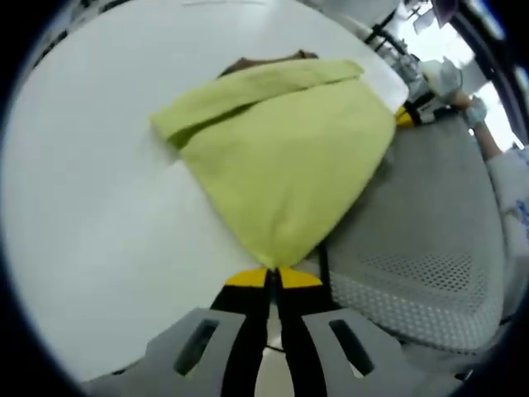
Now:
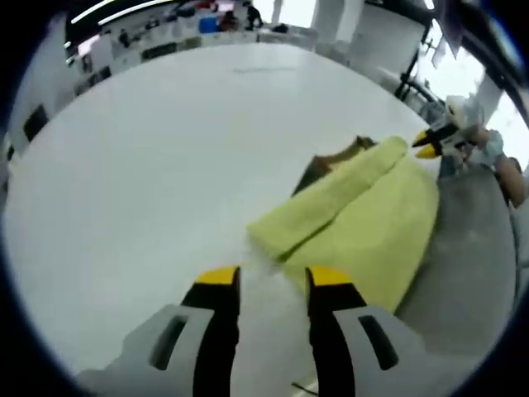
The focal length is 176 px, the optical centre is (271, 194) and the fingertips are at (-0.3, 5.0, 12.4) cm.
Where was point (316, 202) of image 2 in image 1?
[227, 90]
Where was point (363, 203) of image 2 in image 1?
[289, 99]
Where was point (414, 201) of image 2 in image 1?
[362, 115]
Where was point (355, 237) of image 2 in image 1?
[271, 126]
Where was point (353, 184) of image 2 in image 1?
[279, 80]
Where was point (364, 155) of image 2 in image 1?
[301, 61]
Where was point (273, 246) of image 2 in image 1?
[165, 128]
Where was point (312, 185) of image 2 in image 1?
[225, 75]
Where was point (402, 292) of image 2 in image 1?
[342, 208]
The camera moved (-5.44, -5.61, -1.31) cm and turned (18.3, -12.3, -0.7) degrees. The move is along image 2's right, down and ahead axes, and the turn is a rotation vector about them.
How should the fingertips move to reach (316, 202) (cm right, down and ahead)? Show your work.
Same point in image 1: (227, 90)
Lens distortion: too large to triangulate
Depth by eye ≈ 18.3 cm
Right of the camera ≈ 4.9 cm
Down from the camera ≈ 0.8 cm
Offset = (right, down, depth) − fingertips = (4.9, 0.8, 18.3) − (-0.3, 5.0, 12.4) = (5.2, -4.2, 5.9) cm
Between the fingers? no
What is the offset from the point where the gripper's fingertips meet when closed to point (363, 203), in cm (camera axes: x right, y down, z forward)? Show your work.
Same point in image 1: (289, 99)
Lens distortion: too large to triangulate
Depth by eye ≈ 19.6 cm
Right of the camera ≈ 11.3 cm
Down from the camera ≈ 1.1 cm
Offset = (right, down, depth) − fingertips = (11.3, 1.1, 19.6) − (-0.3, 5.0, 12.4) = (11.6, -3.9, 7.2) cm
Between the fingers? no
